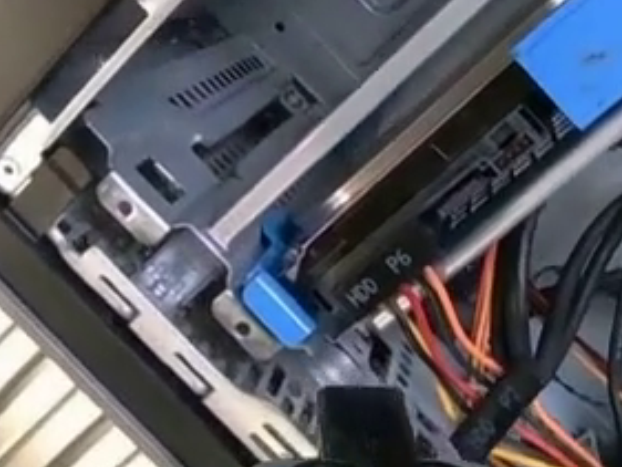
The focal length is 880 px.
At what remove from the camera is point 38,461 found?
1.381 feet

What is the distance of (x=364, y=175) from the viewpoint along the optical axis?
186mm

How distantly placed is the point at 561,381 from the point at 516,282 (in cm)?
13.7

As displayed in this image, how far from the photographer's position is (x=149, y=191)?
19.3cm

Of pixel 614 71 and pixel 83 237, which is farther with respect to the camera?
pixel 83 237

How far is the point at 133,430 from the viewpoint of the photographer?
18.8cm

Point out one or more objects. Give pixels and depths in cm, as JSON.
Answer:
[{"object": "disk", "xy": [448, 184], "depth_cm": 17.9}]

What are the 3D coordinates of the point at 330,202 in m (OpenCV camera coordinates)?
(0.004, -0.007, 0.188)

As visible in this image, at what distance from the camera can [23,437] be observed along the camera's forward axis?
418 millimetres

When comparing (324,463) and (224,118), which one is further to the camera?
(224,118)

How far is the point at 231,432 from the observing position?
0.191 meters

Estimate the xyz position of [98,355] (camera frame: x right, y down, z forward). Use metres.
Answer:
(-0.045, 0.026, 0.186)

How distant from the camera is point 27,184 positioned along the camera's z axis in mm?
181

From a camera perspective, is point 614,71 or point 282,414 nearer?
point 614,71

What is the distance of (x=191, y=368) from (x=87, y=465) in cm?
25.6

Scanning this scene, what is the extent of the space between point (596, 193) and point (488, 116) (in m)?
0.167

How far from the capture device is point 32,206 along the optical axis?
0.182 meters

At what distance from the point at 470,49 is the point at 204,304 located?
0.080m
